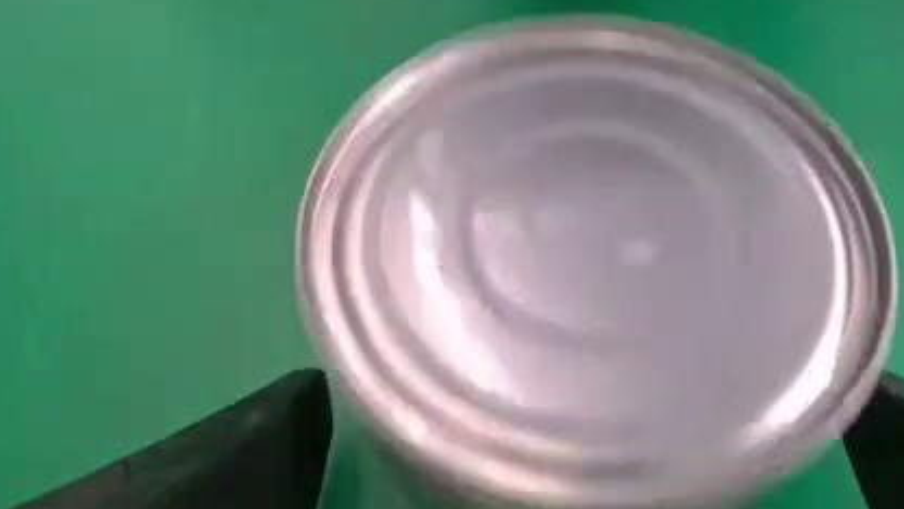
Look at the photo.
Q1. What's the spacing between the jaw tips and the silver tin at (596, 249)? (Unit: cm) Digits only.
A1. 2.7

